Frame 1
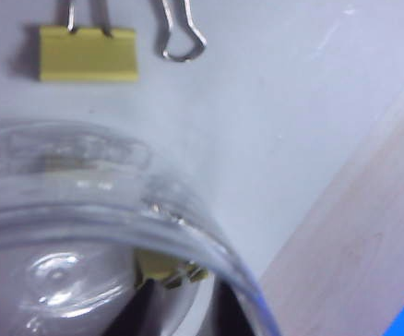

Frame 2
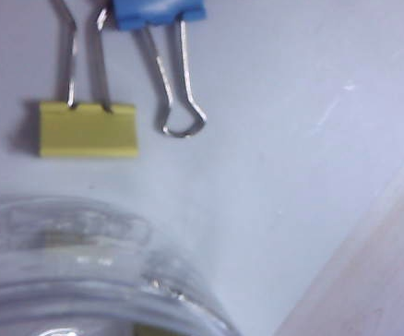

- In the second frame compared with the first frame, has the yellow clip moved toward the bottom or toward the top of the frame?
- toward the bottom
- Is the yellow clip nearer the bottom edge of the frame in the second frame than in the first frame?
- yes
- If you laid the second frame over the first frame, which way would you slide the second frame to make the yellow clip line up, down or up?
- up
